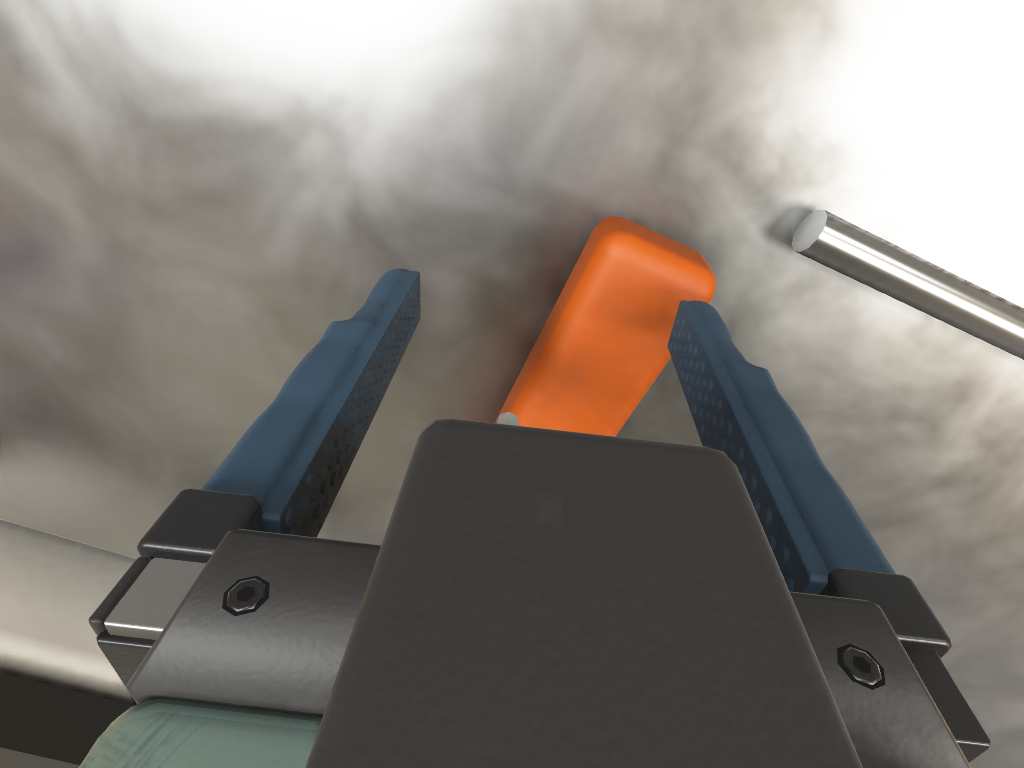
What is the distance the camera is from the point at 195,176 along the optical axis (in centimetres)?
19.9

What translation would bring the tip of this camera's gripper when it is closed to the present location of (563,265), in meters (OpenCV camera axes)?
(0.009, -0.023, 0.042)

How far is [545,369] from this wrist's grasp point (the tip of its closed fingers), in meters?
0.030

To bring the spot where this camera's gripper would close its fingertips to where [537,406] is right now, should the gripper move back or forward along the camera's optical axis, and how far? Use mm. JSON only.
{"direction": "forward", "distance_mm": 32}

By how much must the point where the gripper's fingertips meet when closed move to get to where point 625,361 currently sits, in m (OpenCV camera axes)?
(0.029, 0.016, 0.018)

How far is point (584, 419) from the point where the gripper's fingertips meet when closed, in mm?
53

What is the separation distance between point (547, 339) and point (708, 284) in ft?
0.187

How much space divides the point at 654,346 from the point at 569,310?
0.032 metres

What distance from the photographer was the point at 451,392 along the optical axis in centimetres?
24.7

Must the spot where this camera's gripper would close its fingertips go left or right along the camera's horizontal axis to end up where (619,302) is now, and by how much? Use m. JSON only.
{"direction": "right", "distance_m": 0.024}

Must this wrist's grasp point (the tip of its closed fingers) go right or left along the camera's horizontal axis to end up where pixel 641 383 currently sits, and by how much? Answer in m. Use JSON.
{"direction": "right", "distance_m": 0.036}

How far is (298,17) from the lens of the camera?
0.168m

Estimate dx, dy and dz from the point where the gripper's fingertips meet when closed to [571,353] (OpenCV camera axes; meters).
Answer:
(0.010, 0.013, 0.018)

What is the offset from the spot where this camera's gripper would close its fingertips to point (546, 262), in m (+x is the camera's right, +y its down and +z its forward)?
(0.003, -0.025, 0.042)

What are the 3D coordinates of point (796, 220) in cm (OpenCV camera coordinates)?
(10.5, -6.0, 19.3)

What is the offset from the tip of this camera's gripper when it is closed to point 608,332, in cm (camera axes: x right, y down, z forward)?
(2.2, 0.6, 1.2)

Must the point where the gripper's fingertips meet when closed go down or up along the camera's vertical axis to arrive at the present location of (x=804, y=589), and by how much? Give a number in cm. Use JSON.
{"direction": "down", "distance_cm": 5.5}

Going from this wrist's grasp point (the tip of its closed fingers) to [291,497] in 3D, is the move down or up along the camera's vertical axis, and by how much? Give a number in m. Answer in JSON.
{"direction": "down", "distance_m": 0.042}

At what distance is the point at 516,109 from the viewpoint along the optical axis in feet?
0.586

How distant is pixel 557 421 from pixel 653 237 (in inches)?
2.96
